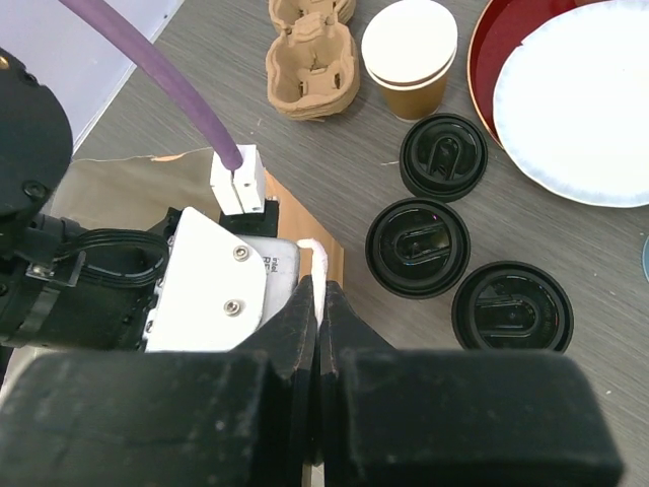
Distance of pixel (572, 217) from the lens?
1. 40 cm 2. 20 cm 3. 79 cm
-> 1.
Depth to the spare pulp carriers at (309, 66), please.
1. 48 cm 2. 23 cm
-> 1.
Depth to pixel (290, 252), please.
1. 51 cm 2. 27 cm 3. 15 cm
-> 3.
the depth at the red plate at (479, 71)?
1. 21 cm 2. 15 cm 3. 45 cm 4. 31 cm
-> 3.
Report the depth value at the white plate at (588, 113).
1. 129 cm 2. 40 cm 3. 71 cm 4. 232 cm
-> 2.
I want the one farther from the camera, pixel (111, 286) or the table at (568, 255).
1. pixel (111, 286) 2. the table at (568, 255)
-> 2.
